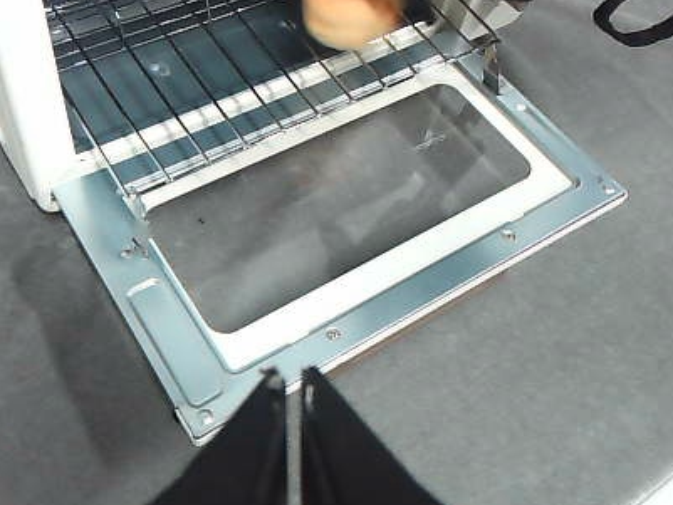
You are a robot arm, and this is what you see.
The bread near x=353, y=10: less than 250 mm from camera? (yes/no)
no
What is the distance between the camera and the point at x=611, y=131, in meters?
~0.541 m
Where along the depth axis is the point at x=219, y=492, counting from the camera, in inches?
~3.3 in
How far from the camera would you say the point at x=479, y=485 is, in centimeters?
~39.6 cm
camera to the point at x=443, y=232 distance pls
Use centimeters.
~42.5 cm
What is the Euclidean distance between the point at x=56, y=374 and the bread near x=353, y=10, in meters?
~0.269 m
